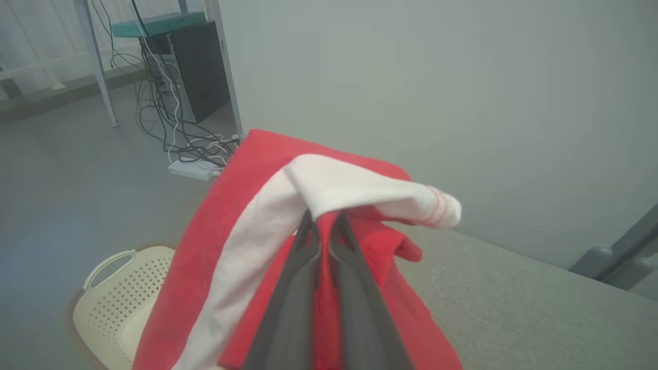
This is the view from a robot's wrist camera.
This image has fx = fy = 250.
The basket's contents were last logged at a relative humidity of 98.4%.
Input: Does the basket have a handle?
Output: Yes, it does.
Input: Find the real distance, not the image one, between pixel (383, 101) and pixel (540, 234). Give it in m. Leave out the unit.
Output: 0.448
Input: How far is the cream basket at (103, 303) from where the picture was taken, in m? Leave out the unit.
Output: 0.525
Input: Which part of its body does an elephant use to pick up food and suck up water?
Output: An elephant uses its trunk to pick up food and suck up water.
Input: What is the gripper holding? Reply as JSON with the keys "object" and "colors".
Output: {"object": "cloth", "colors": ["red", "white"]}
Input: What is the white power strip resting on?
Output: The white power strip is resting on the floor.
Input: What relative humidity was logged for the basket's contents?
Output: The logged relative humidity was 98.4%.
